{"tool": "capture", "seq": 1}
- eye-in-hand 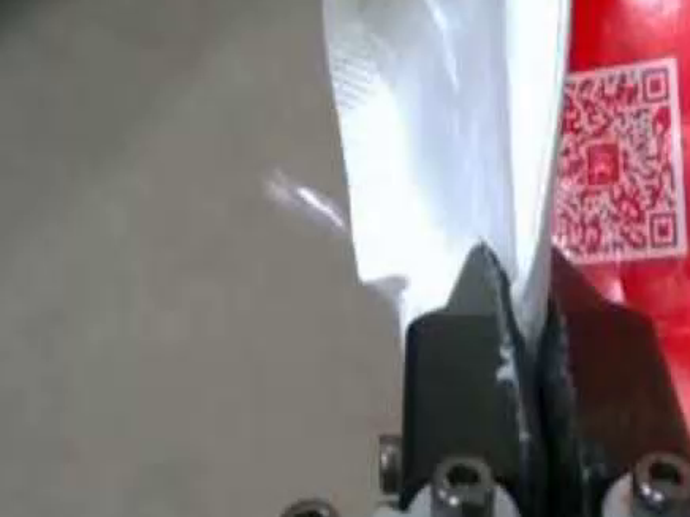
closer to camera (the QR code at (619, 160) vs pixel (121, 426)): the QR code at (619, 160)
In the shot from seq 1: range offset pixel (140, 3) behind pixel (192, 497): 13 in
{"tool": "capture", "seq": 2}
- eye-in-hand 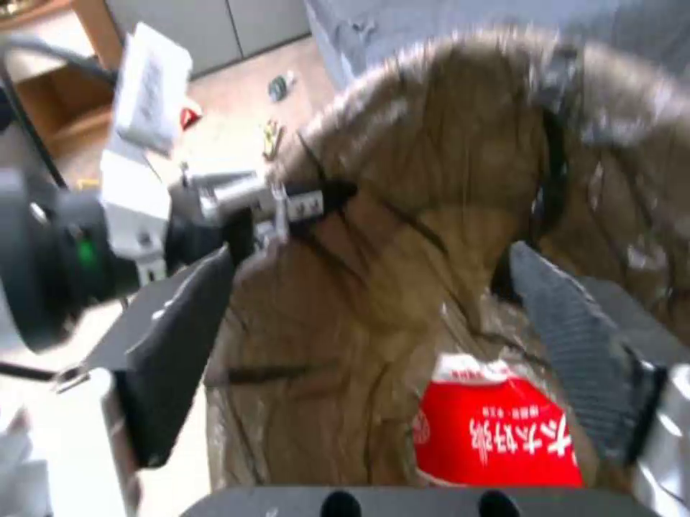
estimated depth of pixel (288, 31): 75 in
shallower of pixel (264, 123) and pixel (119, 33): pixel (264, 123)
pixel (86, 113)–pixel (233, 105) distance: 32 in
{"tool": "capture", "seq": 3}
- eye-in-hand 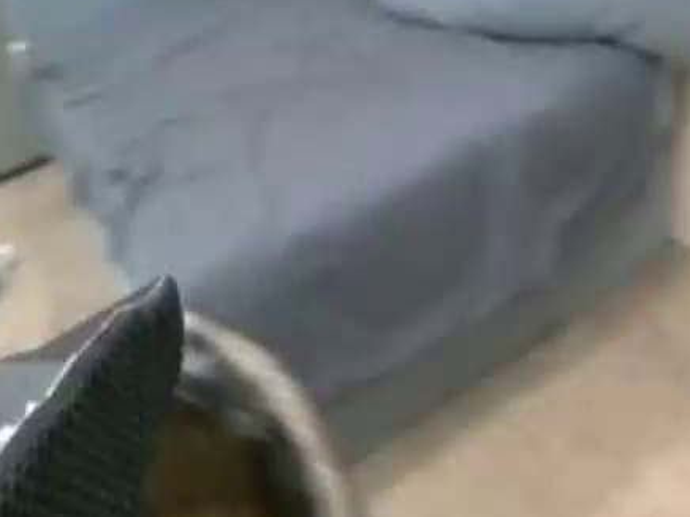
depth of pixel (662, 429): 36 in
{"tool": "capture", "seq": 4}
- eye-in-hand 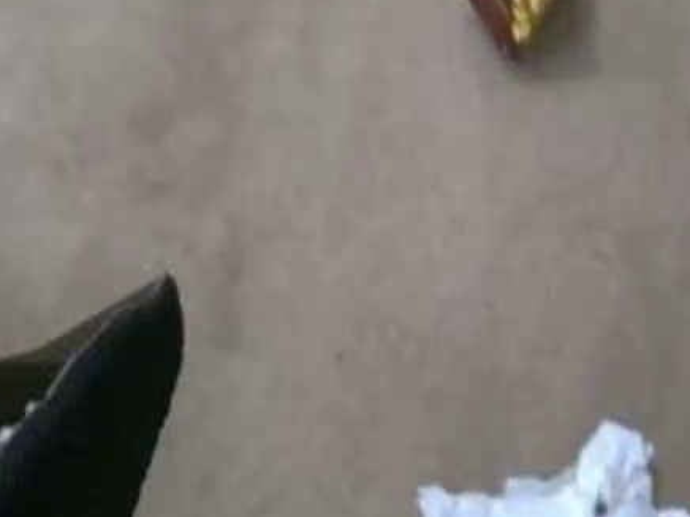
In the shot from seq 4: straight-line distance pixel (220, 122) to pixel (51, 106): 3 in
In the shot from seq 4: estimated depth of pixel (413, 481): 11 in
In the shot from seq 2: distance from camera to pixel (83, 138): 64 in
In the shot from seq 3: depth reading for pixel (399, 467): 39 in
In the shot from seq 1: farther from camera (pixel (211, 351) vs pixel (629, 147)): pixel (211, 351)
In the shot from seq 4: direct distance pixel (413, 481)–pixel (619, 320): 4 in
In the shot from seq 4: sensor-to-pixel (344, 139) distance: 14 in
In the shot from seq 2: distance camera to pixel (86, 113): 69 in
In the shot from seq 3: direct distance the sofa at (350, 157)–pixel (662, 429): 19 in
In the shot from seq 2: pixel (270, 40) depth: 75 in
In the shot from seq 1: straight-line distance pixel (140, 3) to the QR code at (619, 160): 27 in
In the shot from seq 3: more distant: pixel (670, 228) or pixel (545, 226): pixel (670, 228)
